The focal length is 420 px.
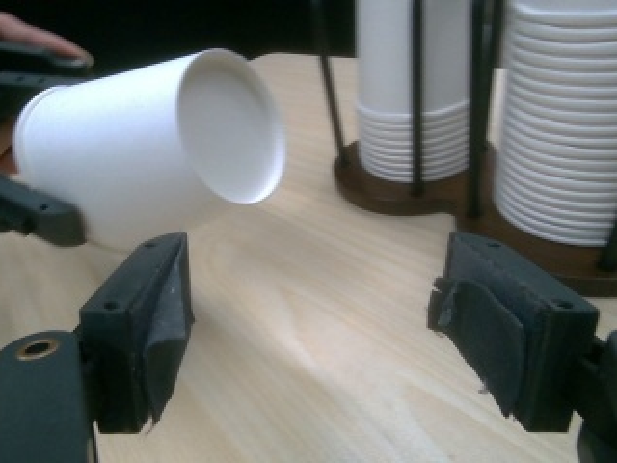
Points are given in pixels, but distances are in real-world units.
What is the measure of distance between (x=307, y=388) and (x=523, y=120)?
0.148 metres

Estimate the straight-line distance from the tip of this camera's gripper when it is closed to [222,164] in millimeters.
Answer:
53

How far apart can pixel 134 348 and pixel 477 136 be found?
184 millimetres

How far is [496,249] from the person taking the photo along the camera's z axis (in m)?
0.091

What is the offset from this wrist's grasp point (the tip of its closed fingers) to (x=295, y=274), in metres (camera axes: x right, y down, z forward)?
(-0.008, 0.018, 0.123)

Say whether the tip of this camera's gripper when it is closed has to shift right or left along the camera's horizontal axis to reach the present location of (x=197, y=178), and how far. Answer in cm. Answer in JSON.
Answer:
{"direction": "left", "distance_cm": 3.7}

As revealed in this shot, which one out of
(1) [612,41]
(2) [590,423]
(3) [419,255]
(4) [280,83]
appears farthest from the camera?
(4) [280,83]

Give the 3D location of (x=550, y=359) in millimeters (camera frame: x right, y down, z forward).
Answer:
(40, 21, 72)

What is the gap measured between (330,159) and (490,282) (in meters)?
0.261

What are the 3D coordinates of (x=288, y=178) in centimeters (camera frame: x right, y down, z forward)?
(-1.6, -4.1, 32.4)

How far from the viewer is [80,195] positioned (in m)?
0.154

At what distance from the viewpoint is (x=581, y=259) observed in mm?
191

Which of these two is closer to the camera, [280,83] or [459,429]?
[459,429]

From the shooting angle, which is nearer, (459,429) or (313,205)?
(459,429)

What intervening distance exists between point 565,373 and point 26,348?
8.6 cm

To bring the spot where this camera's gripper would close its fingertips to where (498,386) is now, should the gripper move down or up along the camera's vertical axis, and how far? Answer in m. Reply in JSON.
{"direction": "down", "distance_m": 0.023}

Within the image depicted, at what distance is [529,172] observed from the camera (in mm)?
195

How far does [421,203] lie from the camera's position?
0.252m

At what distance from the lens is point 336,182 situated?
29.1 centimetres

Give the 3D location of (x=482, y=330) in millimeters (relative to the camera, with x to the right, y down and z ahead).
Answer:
(35, 20, 86)

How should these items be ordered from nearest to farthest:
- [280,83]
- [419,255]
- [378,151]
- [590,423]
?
[590,423], [419,255], [378,151], [280,83]

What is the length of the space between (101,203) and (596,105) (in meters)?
0.188

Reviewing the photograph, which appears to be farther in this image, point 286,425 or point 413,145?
point 413,145

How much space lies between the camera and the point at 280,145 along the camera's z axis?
163 mm

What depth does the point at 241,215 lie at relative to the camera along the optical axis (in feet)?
0.973

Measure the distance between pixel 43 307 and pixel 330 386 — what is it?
19.4 centimetres

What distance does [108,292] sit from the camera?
0.068 m
